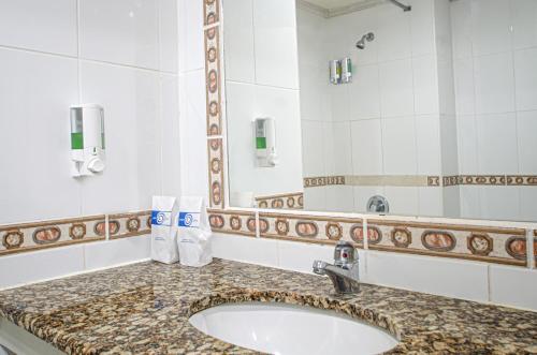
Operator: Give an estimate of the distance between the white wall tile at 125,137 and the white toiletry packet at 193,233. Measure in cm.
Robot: approximately 31 centimetres
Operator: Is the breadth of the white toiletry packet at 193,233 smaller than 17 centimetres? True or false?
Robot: true
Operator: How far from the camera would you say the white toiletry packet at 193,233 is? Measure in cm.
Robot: approximately 176 centimetres
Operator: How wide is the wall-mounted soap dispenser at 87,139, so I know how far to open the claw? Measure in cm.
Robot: approximately 8 centimetres
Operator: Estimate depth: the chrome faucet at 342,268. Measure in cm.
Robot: approximately 145 centimetres
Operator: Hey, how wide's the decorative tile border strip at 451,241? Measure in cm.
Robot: approximately 6 centimetres
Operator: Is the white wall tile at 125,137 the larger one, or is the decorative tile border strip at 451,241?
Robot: the white wall tile
